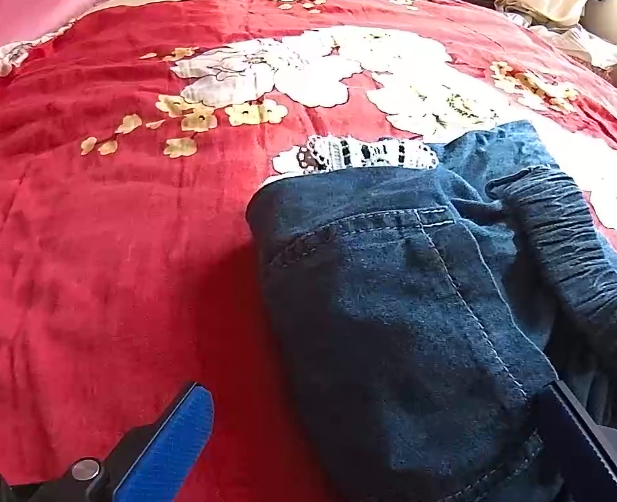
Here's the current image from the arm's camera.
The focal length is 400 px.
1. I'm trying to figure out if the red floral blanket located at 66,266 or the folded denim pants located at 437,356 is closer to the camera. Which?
folded denim pants
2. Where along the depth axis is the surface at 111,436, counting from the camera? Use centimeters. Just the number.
13.1
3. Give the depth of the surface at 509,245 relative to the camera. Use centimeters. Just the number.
13.8
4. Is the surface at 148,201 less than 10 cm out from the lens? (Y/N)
N
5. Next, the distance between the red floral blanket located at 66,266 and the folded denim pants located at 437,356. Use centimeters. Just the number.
18.4
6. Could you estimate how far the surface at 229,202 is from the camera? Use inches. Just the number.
8.5
